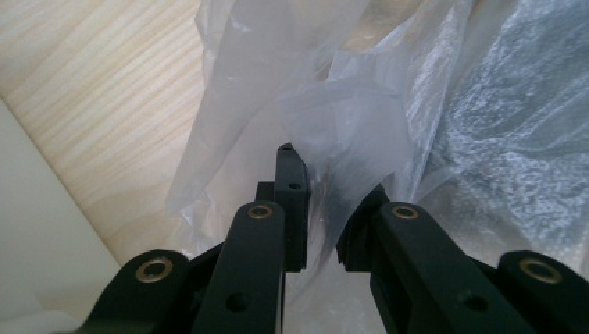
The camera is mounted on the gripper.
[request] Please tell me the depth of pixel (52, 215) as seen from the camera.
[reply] 12.2cm
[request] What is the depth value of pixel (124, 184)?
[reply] 14.2cm
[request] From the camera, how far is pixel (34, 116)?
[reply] 15.2cm
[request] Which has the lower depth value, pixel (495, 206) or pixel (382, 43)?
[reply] pixel (495, 206)
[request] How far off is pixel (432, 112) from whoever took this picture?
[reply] 12.7cm
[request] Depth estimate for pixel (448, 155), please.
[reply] 12.2cm
